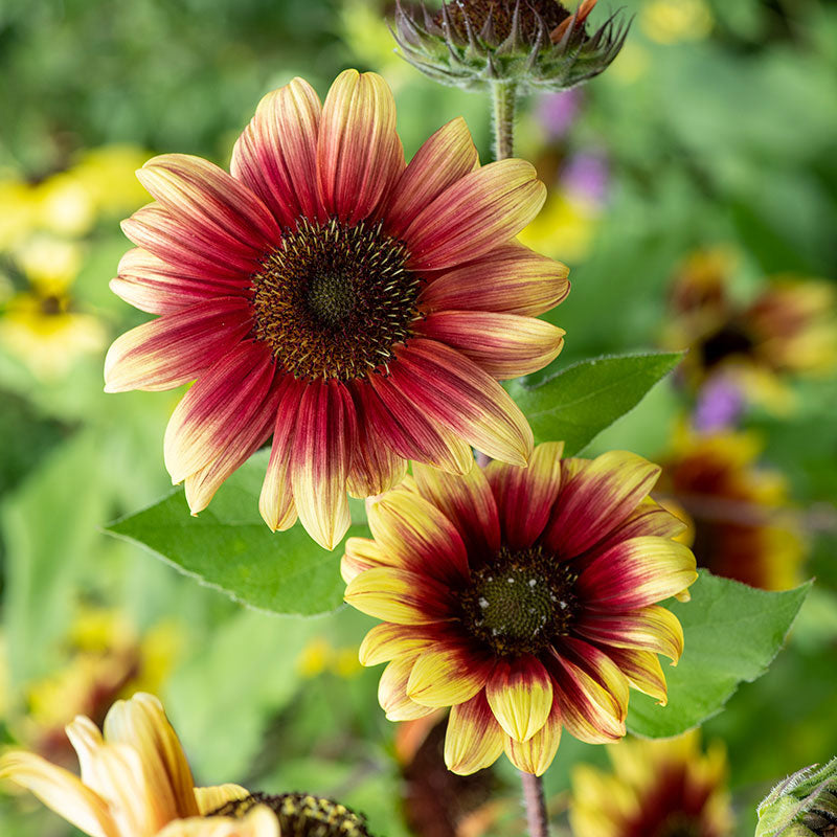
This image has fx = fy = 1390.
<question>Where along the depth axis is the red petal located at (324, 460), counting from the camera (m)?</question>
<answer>0.373 m</answer>
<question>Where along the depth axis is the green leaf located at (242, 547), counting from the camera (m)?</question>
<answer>0.417 m</answer>
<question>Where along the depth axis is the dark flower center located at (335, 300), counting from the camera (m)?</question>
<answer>0.427 m</answer>
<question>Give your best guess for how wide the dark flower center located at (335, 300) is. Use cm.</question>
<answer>4.7 cm</answer>
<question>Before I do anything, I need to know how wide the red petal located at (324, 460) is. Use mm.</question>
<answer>16 mm</answer>
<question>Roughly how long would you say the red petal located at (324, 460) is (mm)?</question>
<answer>44 mm</answer>
